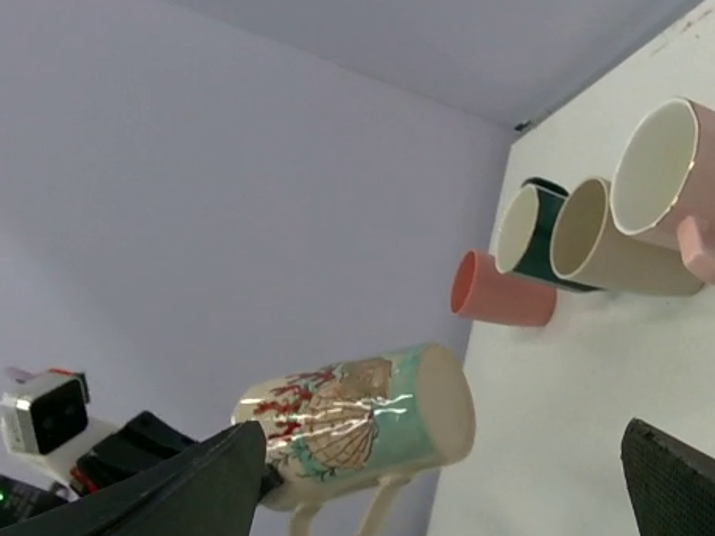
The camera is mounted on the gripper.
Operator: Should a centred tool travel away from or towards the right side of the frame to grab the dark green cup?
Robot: towards
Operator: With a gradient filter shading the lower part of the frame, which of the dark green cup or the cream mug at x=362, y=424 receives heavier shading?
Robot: the cream mug
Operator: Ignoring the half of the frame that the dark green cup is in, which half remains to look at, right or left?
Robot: left
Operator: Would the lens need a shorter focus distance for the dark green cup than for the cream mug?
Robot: no
